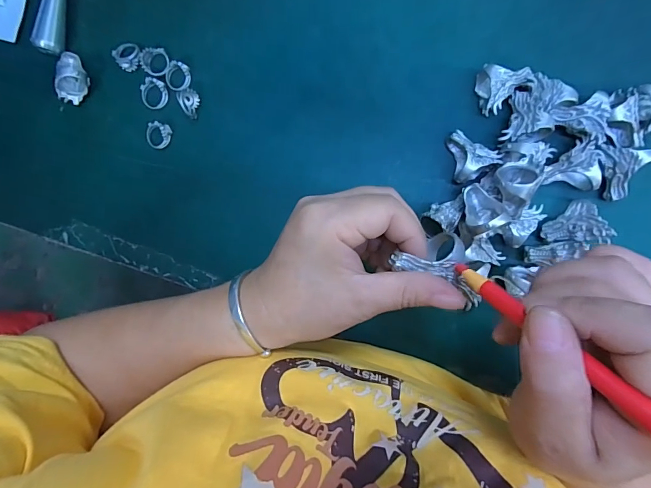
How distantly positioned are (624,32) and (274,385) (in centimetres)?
32.6

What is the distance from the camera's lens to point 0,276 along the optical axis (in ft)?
3.944

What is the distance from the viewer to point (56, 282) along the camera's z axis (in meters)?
1.204

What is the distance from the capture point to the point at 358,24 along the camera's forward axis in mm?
283

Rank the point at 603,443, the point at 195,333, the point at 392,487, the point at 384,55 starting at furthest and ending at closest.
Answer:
1. the point at 384,55
2. the point at 195,333
3. the point at 392,487
4. the point at 603,443

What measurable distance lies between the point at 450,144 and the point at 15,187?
38.1 centimetres

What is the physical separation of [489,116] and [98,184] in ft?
1.068

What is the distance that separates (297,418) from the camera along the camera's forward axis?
0.176 m

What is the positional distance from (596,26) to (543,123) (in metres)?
0.086

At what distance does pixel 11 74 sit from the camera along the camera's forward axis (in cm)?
32.0

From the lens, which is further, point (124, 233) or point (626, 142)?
point (124, 233)

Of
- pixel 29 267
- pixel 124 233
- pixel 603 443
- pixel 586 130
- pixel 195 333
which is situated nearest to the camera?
pixel 603 443

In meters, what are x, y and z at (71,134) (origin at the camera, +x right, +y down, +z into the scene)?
(-0.223, -0.097, 0.321)

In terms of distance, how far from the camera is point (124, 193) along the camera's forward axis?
32.0 centimetres

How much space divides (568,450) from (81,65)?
411 millimetres

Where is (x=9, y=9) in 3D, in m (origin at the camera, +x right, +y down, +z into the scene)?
(-0.274, -0.203, 0.314)

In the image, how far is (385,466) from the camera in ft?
0.576

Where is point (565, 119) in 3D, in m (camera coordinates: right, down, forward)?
(0.162, -0.085, 0.253)

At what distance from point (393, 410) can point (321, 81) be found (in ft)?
0.779

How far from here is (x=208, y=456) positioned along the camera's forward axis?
0.149 meters

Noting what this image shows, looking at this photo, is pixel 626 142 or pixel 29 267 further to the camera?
pixel 29 267

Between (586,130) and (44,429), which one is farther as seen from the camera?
(586,130)

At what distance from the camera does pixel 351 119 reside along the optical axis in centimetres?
29.0
